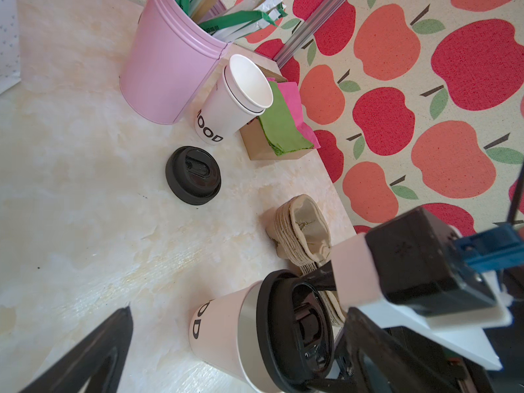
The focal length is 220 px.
A gripper heading camera-right to come level with the black lid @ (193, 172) halts here. Which error is this, stopped short or overshot?
Overshot
Cropping in from just one edge, from which edge, bottom or top, would the black lid survive longer than the cup?
Top
In pixel coordinates with the origin at the top-left and y increasing downward, which has the larger y value: the black lid or the cup?
The black lid
